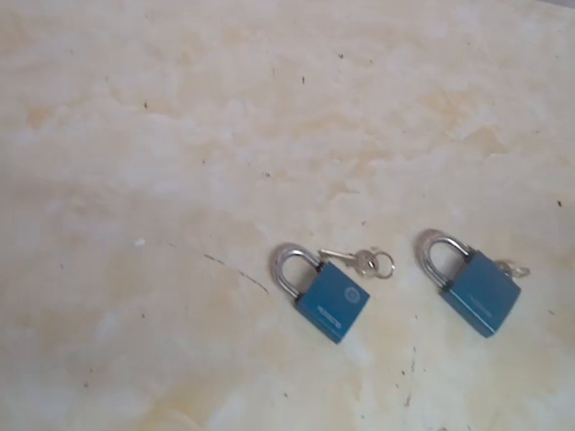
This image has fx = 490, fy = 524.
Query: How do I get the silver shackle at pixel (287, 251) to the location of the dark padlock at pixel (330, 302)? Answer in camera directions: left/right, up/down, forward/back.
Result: right: 3 centimeters; down: 3 centimeters; back: 2 centimeters
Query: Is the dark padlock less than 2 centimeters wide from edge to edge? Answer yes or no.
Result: no
